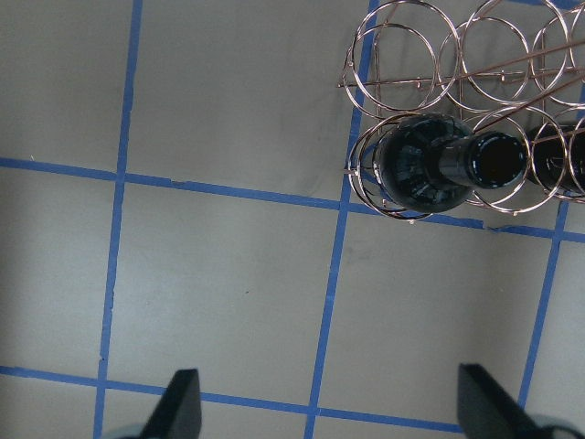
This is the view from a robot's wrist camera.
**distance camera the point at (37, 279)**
About 47.1 cm.

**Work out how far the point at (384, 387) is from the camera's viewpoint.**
About 48.5 cm.

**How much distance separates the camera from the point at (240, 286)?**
About 47.1 cm.

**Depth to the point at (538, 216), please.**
About 46.0 cm.

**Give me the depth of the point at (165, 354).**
About 48.1 cm.

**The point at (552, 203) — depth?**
About 45.8 cm.

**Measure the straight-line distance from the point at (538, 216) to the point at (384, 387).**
About 25.7 cm.

